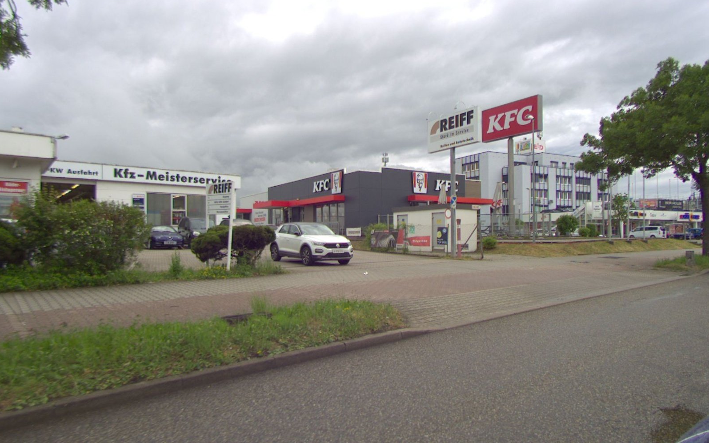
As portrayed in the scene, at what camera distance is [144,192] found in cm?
2604

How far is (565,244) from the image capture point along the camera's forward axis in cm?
2658

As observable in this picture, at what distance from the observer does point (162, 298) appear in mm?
8035

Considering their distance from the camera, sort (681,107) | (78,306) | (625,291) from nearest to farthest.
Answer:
(78,306)
(625,291)
(681,107)

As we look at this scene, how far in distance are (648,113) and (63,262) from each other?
73.7ft

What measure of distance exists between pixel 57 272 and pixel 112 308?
136 inches

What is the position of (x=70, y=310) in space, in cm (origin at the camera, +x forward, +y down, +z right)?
(669, 134, -446)

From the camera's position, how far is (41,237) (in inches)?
364

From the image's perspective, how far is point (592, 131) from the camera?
21244mm

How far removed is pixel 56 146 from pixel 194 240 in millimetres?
10359

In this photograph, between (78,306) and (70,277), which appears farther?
(70,277)

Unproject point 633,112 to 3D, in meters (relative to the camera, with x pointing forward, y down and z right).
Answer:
(21.48, -4.92, 13.06)

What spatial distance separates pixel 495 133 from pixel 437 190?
924cm

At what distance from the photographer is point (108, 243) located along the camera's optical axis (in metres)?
9.61

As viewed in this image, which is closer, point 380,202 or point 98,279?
point 98,279

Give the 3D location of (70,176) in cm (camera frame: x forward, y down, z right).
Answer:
(2343, -236, -1557)

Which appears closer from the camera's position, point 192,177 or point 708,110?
point 708,110

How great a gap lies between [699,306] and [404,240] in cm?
1509

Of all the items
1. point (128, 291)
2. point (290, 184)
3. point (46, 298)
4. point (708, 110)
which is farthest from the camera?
point (290, 184)

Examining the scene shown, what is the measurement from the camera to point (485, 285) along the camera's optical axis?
1094 cm

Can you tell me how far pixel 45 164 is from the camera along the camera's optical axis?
1914cm

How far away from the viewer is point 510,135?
41.8 m

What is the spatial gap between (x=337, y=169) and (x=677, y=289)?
95.1 feet
